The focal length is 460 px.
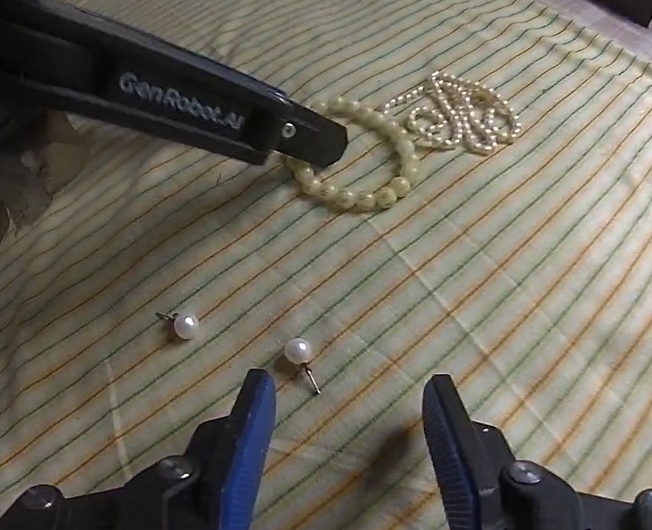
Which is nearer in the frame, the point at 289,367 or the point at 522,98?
the point at 289,367

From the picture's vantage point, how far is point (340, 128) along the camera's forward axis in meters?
0.177

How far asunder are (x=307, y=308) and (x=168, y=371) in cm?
5.3

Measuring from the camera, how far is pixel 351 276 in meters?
0.161

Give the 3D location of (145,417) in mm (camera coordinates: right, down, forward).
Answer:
(-61, 51, 141)

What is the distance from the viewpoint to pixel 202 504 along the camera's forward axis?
0.067m

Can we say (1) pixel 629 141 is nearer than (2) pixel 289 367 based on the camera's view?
No

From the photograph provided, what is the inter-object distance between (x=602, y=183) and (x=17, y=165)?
8.43 inches

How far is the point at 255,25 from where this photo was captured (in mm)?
248

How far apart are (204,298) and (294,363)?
42mm

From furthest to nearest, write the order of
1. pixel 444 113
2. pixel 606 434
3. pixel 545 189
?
1. pixel 444 113
2. pixel 545 189
3. pixel 606 434

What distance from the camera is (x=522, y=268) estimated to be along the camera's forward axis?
0.156 metres

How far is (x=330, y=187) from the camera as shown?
7.07 inches

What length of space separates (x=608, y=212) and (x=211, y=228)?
0.162m

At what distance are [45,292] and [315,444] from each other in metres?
0.127

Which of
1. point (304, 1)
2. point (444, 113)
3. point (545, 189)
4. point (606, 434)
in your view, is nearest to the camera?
point (606, 434)

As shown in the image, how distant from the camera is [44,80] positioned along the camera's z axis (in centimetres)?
7.5

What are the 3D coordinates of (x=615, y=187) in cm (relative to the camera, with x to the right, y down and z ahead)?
(12.7, -3.4, 17.3)

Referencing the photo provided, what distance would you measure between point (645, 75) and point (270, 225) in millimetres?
237

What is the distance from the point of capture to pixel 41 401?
0.145 meters

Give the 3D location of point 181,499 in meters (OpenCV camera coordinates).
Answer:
(-0.024, 0.039, 0.068)

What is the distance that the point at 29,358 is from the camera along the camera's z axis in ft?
0.504
